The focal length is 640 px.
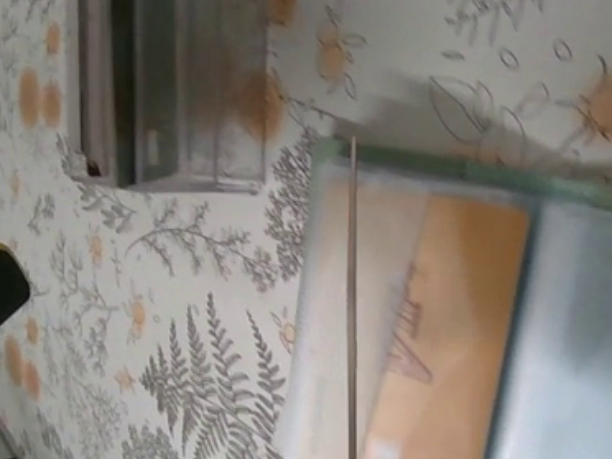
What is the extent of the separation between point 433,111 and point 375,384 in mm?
83

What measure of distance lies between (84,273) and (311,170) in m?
0.214

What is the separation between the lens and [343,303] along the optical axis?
18.3cm

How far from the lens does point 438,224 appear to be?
167 mm

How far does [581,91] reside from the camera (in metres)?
0.160

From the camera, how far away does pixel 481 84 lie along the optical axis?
0.183m

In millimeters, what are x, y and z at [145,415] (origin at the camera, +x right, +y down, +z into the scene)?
(-86, 100, 345)

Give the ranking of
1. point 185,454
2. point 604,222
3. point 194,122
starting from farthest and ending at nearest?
point 185,454 > point 194,122 > point 604,222

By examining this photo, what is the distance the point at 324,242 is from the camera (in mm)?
187

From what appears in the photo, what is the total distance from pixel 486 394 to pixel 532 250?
0.040 metres

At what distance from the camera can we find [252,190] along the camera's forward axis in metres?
0.262

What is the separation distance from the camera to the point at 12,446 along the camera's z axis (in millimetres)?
525

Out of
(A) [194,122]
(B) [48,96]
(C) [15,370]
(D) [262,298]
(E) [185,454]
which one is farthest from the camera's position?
(C) [15,370]

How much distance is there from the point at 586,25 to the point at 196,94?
13.7cm

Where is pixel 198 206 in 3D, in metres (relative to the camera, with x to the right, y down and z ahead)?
(-0.048, -0.010, 0.296)

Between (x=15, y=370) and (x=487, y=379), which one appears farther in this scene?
(x=15, y=370)

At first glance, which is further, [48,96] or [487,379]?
[48,96]

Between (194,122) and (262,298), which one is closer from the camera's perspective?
(194,122)

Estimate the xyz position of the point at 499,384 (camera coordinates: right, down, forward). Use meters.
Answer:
(0.056, 0.045, 0.180)

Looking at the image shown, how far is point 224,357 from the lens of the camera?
286mm

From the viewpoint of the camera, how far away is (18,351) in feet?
1.629

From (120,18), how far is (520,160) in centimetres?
12.2

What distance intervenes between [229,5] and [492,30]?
4.78 inches
